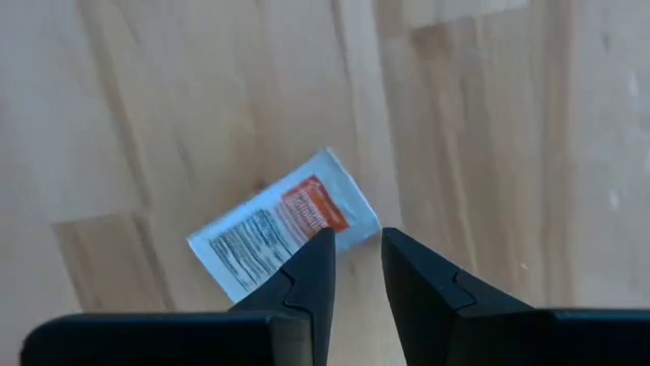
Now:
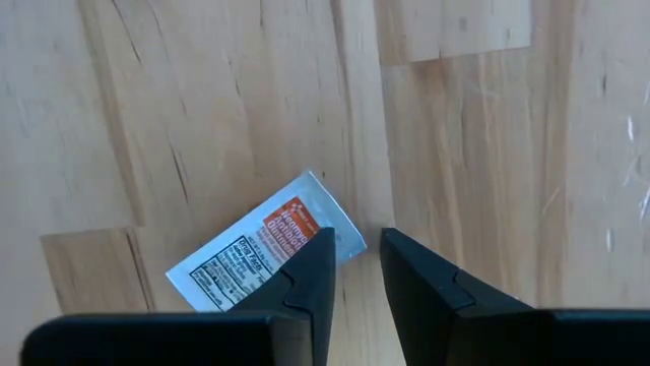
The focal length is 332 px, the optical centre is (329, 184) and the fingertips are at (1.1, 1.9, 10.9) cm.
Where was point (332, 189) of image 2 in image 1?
[346, 166]
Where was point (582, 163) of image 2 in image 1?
[584, 122]
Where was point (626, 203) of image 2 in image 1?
[628, 161]
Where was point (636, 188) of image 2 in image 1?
[637, 145]
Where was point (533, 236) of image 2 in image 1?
[537, 198]
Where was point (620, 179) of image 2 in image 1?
[623, 138]
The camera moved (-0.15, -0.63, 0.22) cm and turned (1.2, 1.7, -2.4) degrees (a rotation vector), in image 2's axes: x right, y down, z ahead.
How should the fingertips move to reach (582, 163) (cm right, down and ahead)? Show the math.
Same point in image 1: (584, 122)
Lens distortion: small
Without the rotation = (584, 122) rotated by (-1.2, -1.7, 2.4) degrees = (570, 141)
Disparity in y = 141 - 163 = -22 px
Pixels from centre = 141 - 184 = -43 px
Depth = (focal length × move down - pixels from centre × move ahead) / disparity = (332 × (-0.63) - (-43) × 0.22) / (-22) = (-209.16 - (-9.46)) / (-22) = -199.7 / (-22) = 9.1 cm
Right of the camera = (x - centre x) × depth / focal length = (582 - 329) × 9.1 / 332 = 6.9 cm
Down from the camera = (y - centre y) × depth / focal length = (163 - 184) × 9.1 / 332 = -0.6 cm
Offset = (right, down, depth) - fingertips = (6.9, -0.6, 9.1) - (1.1, 1.9, 10.9) = (5.8, -2.5, -1.8) cm
Between the fingers? no
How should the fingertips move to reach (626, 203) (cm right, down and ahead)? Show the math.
Same point in image 1: (628, 161)
Lens distortion: small
Without the rotation = (628, 161) rotated by (-1.2, -1.7, 2.4) degrees = (611, 180)
Disparity in y = 180 - 203 = -23 px
Pixels from centre = 180 - 184 = -4 px
Depth = (focal length × move down - pixels from centre × move ahead) / disparity = (332 × (-0.63) - (-4) × 0.22) / (-23) = (-209.16 - (-0.88)) / (-23) = -208.28 / (-23) = 9.1 cm
Right of the camera = (x - centre x) × depth / focal length = (626 - 329) × 9.1 / 332 = 8.1 cm
Down from the camera = (y - centre y) × depth / focal length = (203 - 184) × 9.1 / 332 = 0.5 cm
Offset = (right, down, depth) - fingertips = (8.1, 0.5, 9.1) - (1.1, 1.9, 10.9) = (7.0, -1.4, -1.8) cm
Between the fingers? no
